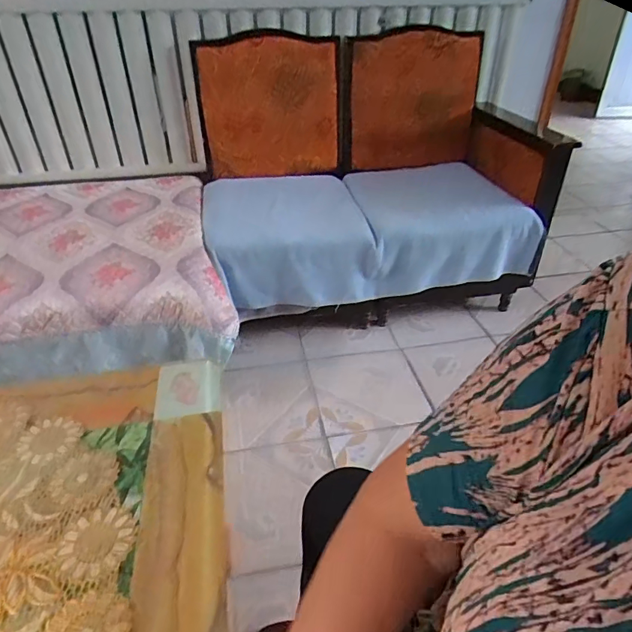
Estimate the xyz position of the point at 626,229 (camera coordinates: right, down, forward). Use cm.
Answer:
(140.7, -39.2, 211.1)

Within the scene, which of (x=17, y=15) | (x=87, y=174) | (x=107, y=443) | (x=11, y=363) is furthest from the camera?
(x=87, y=174)

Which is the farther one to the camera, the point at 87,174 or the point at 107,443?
the point at 87,174

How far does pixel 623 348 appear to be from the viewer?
226 millimetres

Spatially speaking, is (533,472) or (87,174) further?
(87,174)

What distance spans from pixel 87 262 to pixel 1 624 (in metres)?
0.90

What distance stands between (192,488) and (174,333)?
2.053ft

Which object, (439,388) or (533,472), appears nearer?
(533,472)

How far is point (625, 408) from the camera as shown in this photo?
214 mm

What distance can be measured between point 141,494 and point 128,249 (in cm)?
86.5

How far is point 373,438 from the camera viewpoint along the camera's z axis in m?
1.13

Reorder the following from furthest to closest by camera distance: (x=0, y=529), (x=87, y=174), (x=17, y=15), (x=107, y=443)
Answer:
(x=87, y=174) > (x=17, y=15) > (x=107, y=443) > (x=0, y=529)

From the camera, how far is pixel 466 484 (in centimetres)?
29.9

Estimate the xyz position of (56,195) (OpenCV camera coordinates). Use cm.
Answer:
(-87.8, -40.9, 157.9)

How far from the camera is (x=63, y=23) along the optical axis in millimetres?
1372

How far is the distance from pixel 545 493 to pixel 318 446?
3.026ft

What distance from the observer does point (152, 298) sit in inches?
42.51

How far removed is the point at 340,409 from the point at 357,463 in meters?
0.17

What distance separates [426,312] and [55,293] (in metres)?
1.10

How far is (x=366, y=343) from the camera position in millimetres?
1484

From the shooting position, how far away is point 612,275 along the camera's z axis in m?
0.24

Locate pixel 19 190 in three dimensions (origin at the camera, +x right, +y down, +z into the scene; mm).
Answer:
(-1029, -434, 1618)

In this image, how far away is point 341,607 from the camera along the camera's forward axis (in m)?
0.34
